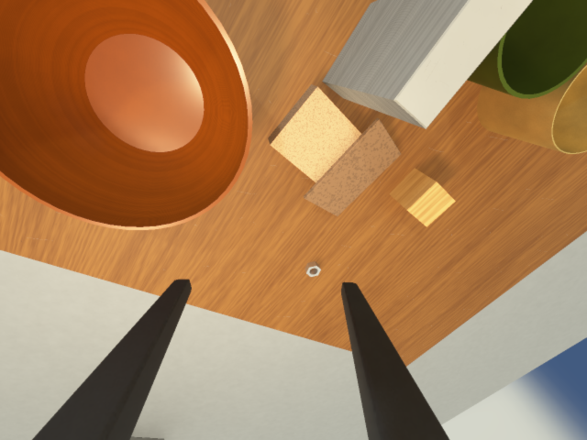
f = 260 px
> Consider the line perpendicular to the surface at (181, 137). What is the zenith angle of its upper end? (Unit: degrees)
0°
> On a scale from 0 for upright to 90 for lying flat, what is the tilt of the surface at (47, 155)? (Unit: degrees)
25°
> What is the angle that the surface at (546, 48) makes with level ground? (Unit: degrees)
81°
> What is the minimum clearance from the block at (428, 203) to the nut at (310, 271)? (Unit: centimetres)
13.9 centimeters
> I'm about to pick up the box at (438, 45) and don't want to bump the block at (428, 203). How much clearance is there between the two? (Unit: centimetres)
13.1 centimeters
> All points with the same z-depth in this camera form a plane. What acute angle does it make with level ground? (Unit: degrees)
33°
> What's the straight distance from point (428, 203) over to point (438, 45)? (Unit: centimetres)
20.8 centimeters
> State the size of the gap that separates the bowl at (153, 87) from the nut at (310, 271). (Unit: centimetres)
19.0 centimeters
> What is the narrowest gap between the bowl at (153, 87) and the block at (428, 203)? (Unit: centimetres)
19.9 centimeters
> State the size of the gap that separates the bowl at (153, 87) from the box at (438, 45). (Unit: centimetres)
7.3 centimeters
